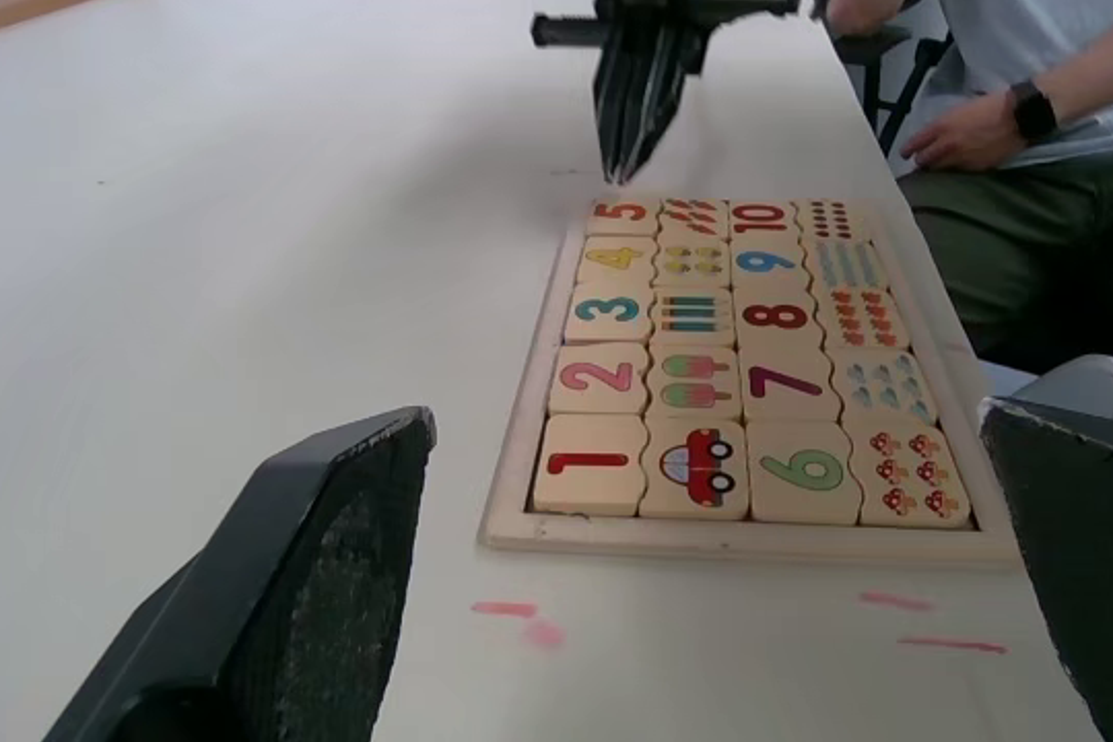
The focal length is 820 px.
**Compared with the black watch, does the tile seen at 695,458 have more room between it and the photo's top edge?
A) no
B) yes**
B)

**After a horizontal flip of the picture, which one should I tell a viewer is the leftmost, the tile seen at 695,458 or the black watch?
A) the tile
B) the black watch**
B)

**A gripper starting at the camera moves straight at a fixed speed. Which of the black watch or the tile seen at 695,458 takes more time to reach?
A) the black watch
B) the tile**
A)

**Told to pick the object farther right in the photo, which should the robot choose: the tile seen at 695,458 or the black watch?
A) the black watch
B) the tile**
A)

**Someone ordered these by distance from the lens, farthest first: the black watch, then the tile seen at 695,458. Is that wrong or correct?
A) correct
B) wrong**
A)

